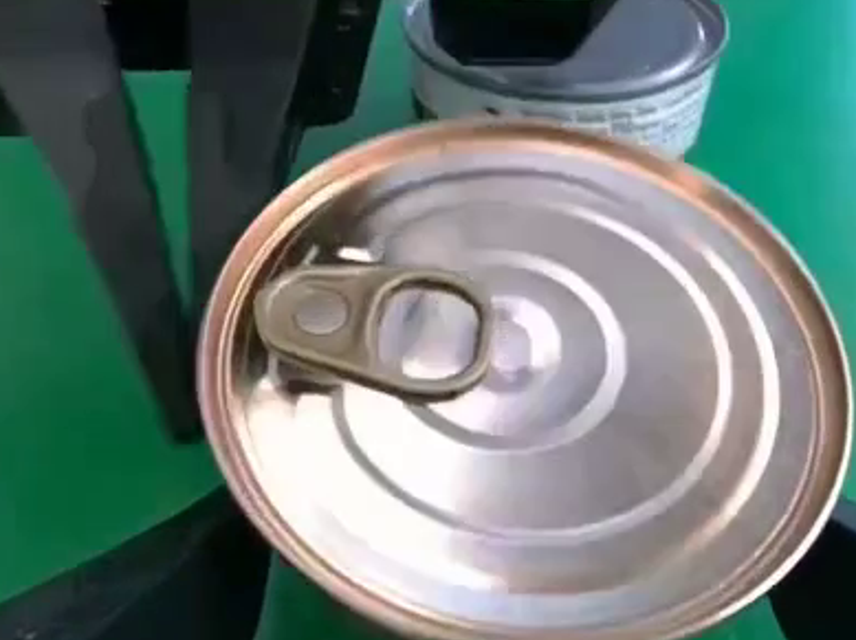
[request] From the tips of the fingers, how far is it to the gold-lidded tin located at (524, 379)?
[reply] 1.0 inches
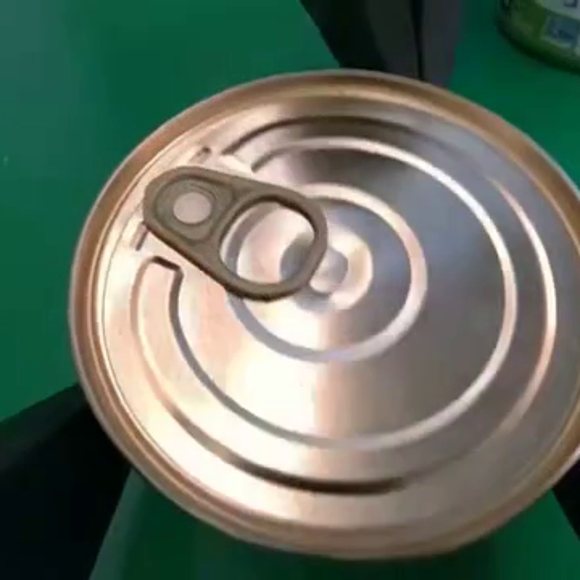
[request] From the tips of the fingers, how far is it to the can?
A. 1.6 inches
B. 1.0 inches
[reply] B
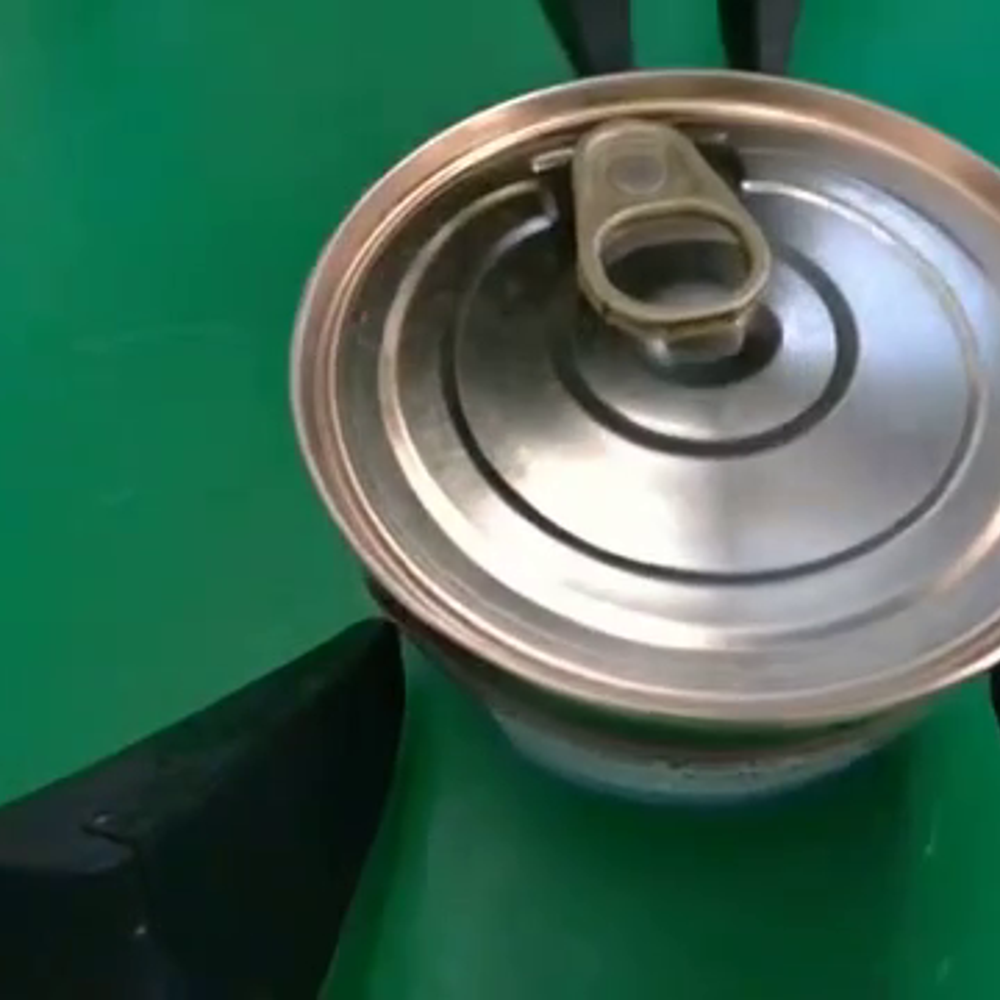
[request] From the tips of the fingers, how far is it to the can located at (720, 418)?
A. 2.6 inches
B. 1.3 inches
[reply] B
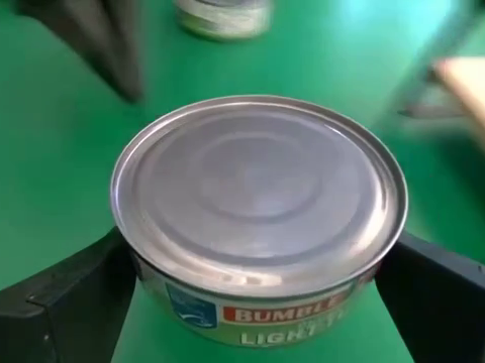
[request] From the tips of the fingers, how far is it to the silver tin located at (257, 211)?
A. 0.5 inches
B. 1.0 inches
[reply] B
